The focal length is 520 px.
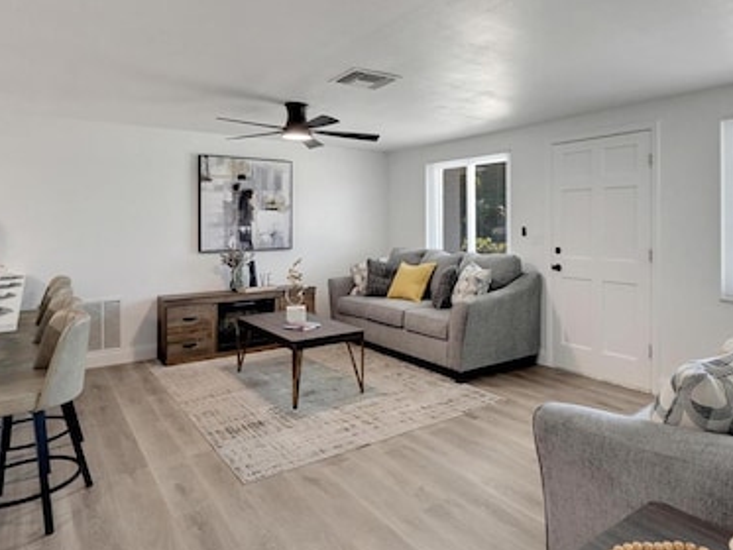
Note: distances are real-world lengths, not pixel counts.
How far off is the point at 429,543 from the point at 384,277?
12.2 ft

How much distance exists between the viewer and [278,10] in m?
2.28

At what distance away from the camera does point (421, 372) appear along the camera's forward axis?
15.2 feet

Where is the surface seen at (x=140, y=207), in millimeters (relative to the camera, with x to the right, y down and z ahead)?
(-2165, -694, 5241)

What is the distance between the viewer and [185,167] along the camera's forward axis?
543cm

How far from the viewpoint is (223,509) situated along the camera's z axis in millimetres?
2576

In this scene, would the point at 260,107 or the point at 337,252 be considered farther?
the point at 337,252

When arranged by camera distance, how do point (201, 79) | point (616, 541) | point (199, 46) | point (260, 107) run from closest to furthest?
point (616, 541) → point (199, 46) → point (201, 79) → point (260, 107)

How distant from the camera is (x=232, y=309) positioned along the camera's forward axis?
5.48 m

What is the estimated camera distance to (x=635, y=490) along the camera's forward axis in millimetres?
1444

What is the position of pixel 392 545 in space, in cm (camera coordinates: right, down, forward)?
(12, 109, 224)

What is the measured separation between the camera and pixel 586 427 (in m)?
1.58

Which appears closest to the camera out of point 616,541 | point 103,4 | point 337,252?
point 616,541

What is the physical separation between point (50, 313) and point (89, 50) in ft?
5.19

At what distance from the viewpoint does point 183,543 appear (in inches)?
92.1

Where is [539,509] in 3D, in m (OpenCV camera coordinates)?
(0.81, 1.07, 2.43)

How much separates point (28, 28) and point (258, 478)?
8.22ft

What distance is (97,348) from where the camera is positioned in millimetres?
5093

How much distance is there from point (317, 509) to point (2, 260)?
3.73m

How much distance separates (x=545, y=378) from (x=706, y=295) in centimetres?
147

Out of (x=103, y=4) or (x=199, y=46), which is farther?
(x=199, y=46)

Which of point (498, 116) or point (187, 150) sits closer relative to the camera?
point (498, 116)

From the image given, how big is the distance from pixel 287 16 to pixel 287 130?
5.25 ft
